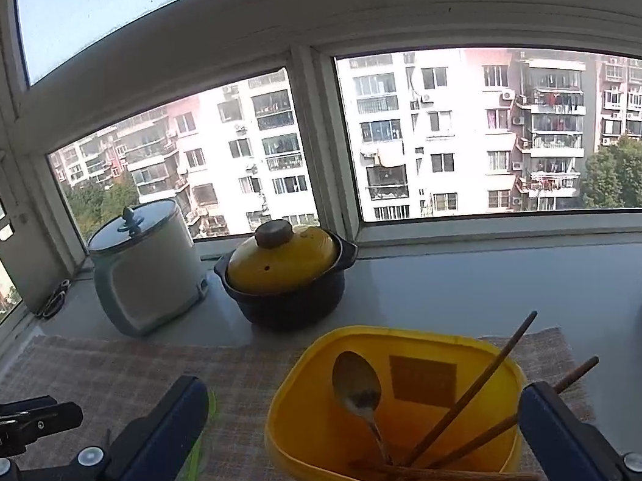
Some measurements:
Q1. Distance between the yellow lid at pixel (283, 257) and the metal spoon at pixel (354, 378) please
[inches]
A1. 8.8 in

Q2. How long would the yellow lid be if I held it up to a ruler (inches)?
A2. 5.7 in

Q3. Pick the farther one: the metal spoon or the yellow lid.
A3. the yellow lid

